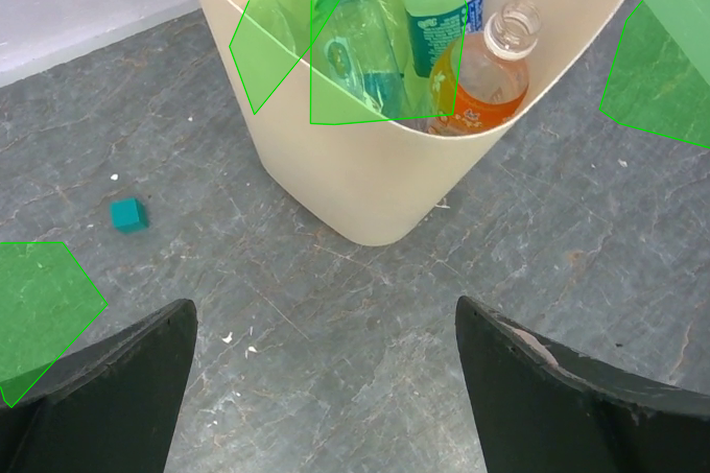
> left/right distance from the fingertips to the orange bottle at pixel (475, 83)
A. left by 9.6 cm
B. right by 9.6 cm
B
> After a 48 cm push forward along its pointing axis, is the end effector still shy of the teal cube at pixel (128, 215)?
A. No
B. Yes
A
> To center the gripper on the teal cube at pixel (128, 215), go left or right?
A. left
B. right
A
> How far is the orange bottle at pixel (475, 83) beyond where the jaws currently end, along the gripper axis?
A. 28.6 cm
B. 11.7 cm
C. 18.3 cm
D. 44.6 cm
C
